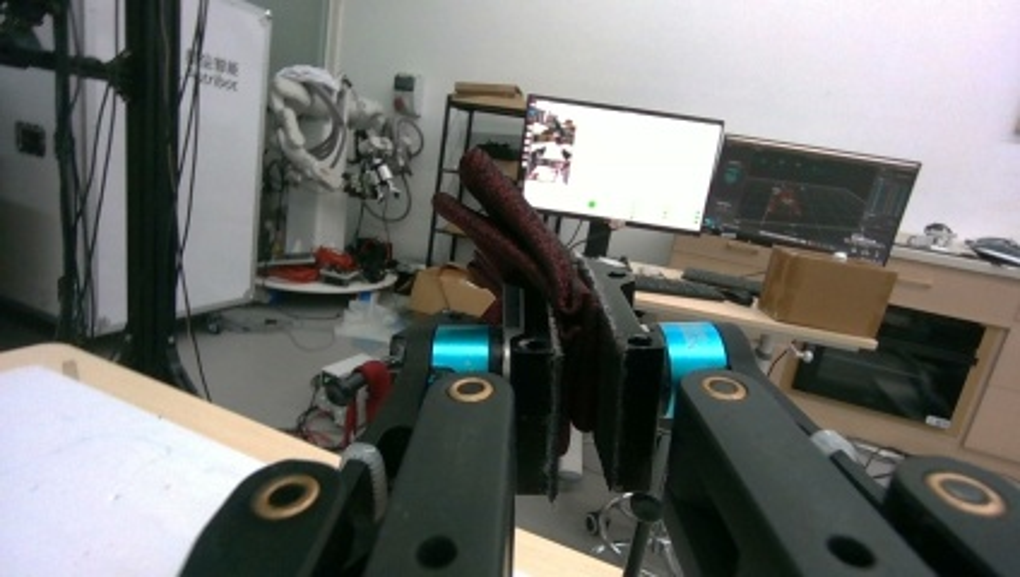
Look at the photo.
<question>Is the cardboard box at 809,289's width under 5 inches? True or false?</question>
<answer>false</answer>
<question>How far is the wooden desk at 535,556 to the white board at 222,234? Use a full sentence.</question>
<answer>The wooden desk at 535,556 and the white board at 222,234 are 86 inches apart.</answer>
